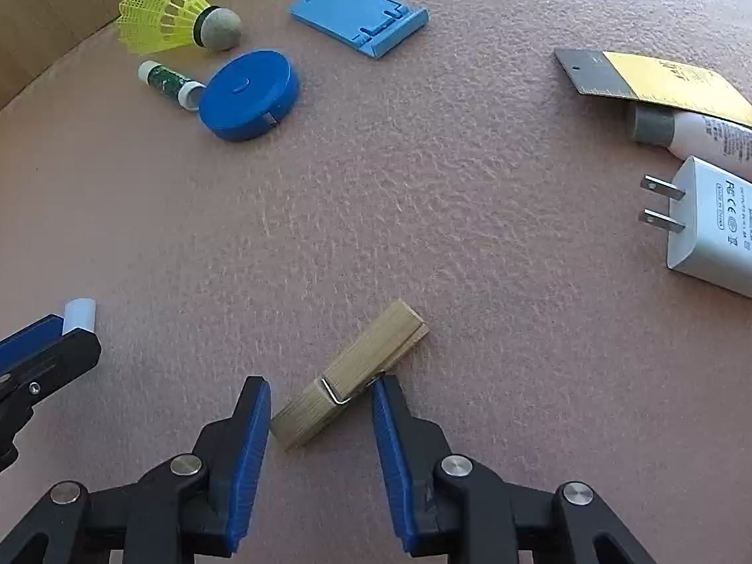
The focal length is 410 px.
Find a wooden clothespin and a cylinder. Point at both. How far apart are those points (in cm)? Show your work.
Wooden clothespin: pixel (351, 374), depth ≈ 12.2 cm
Cylinder: pixel (79, 316), depth ≈ 17.8 cm
Difference across the image ≈ 13.0 cm
Depth difference = 17.8 - 12.2 = 5.6 cm
Distance = sqrt(difference across the image^2 + depth difference^2) = sqrt(13.0^2 + 5.6^2) = 14.2 cm
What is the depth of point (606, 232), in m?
0.111
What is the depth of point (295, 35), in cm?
18.9
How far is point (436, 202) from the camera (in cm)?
13.7
